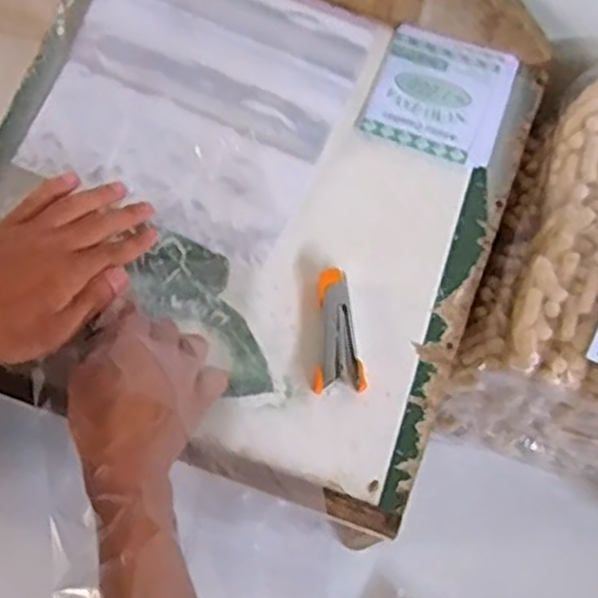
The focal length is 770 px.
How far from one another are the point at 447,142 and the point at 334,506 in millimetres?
300

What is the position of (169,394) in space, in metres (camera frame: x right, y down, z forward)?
(-0.082, 0.060, 0.478)

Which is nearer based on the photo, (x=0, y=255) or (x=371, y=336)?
(x=0, y=255)

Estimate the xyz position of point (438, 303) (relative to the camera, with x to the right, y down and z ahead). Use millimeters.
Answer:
(104, 5, 595)

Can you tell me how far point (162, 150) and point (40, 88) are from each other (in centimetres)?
11.9

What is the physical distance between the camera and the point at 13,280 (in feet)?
1.65

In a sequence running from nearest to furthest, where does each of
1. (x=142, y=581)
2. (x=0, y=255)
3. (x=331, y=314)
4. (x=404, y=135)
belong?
1. (x=142, y=581)
2. (x=0, y=255)
3. (x=331, y=314)
4. (x=404, y=135)

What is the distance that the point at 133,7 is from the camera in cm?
65.3

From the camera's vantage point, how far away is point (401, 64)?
65.8 centimetres

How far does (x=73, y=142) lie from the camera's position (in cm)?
62.1

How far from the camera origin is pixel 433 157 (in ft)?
2.08

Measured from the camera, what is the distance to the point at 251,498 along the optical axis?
0.68 meters

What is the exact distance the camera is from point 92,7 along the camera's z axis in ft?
2.14

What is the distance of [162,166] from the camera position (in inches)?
24.14

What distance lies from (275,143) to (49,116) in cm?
18.1

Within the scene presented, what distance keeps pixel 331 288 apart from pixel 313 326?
0.03 m

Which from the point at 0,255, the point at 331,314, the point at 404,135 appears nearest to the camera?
the point at 0,255

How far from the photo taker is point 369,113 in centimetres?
64.1

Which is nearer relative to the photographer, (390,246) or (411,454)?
(411,454)

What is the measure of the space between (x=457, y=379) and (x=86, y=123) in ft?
1.17

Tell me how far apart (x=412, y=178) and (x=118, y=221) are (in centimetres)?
23.1

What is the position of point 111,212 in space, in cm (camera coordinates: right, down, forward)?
(-13.4, -6.0, 55.8)

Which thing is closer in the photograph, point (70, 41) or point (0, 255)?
point (0, 255)
